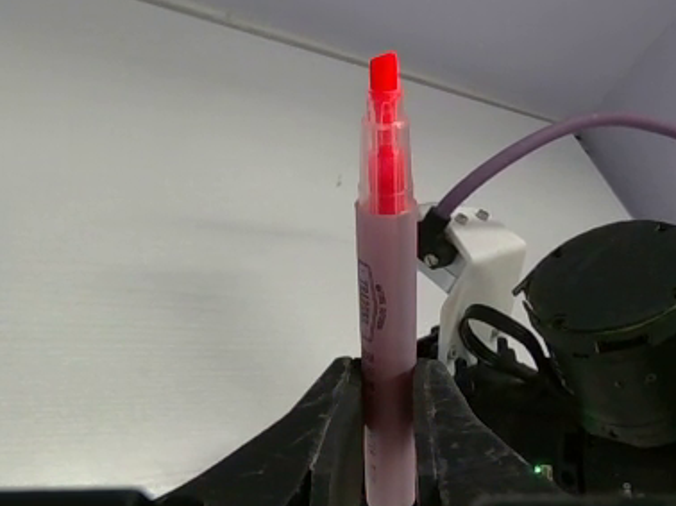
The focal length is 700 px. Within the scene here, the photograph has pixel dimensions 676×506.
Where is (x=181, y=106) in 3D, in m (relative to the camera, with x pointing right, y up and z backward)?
(-0.115, 0.108, -0.544)

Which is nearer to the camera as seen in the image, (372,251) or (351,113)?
(372,251)

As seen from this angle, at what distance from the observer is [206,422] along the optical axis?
1.218 ft

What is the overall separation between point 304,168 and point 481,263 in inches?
12.01

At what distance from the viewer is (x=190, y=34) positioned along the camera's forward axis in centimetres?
61.8

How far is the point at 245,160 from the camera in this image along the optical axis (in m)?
0.54

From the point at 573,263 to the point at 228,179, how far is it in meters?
0.34

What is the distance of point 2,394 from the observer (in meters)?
0.33

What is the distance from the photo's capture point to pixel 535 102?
0.95m

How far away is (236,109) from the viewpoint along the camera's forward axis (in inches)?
22.69

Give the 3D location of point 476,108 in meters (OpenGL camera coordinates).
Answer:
(0.162, 0.168, -0.810)

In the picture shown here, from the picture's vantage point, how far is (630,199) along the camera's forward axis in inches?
36.52

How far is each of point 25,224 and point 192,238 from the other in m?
0.10

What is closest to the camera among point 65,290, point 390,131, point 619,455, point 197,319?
point 390,131

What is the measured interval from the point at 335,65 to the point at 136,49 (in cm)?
21.3

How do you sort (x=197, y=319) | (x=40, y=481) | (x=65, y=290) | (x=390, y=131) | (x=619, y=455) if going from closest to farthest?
1. (x=390, y=131)
2. (x=619, y=455)
3. (x=40, y=481)
4. (x=65, y=290)
5. (x=197, y=319)

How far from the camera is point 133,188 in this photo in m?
0.46

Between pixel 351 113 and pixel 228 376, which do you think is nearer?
pixel 228 376

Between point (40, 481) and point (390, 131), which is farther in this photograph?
point (40, 481)

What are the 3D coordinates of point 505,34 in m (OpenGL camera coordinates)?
(0.202, 0.262, -0.840)

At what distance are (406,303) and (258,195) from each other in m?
0.40

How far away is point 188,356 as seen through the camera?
394 mm

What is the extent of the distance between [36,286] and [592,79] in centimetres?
80.0
